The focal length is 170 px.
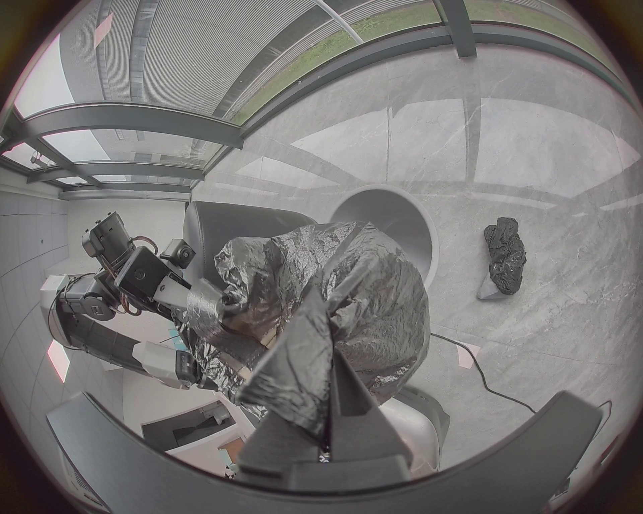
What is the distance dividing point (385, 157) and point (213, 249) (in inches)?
21.70

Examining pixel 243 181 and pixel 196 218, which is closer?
pixel 196 218

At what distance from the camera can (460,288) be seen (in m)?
0.374

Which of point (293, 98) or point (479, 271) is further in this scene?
point (293, 98)

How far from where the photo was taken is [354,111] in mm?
530

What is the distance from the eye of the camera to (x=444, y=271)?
402mm

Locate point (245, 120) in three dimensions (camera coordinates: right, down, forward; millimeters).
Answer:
(-559, -1020, 1020)

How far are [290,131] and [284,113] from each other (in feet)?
0.541

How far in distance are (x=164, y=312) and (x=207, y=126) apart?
1.429 meters

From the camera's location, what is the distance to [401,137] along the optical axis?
1.434 ft

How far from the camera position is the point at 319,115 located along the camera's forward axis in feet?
2.101

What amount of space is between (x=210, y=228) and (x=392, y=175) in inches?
20.59

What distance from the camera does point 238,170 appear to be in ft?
4.007

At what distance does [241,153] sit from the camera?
1178 millimetres

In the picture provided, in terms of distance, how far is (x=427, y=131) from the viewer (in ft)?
1.250

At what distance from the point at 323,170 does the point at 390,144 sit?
283mm

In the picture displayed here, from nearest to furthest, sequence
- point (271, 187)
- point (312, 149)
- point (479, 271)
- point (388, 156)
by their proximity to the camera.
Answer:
point (479, 271) < point (388, 156) < point (312, 149) < point (271, 187)

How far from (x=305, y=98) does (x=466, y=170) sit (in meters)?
0.822

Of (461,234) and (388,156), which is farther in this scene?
(388,156)

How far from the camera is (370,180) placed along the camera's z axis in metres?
0.528

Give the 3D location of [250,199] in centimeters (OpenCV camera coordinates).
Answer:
(-46.9, -38.9, 108.3)

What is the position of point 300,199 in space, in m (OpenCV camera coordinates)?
(-0.089, -0.260, 0.754)

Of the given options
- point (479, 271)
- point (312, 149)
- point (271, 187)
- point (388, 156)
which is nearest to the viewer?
point (479, 271)
